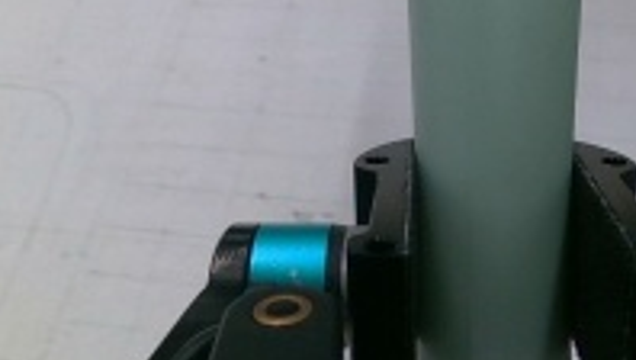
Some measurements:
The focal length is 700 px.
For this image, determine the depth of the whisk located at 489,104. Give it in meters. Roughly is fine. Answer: It's 0.08 m away.
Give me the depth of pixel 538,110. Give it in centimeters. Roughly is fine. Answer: It's 8 cm away.
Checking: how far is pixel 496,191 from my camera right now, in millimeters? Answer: Roughly 84 mm from the viewpoint.
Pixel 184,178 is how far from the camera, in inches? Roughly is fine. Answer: 12 in, roughly.
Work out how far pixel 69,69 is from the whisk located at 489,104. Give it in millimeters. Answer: roughly 295 mm
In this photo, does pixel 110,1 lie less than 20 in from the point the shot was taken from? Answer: yes
